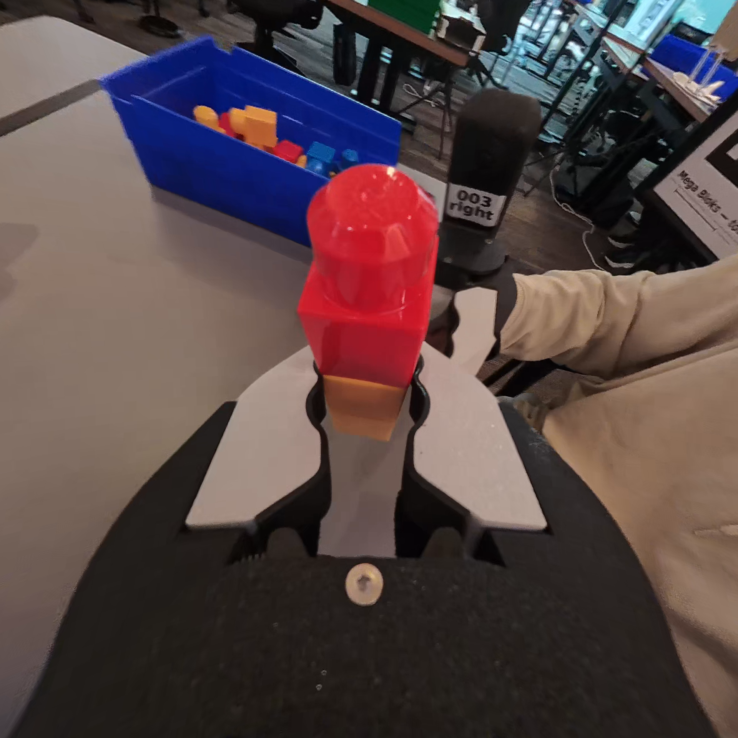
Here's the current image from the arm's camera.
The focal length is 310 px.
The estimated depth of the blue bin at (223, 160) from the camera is 13in.
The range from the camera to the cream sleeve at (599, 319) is 15in.
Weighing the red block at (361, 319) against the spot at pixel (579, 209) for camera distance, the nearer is the red block at (361, 319).
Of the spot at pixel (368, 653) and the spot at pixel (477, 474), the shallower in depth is the spot at pixel (368, 653).
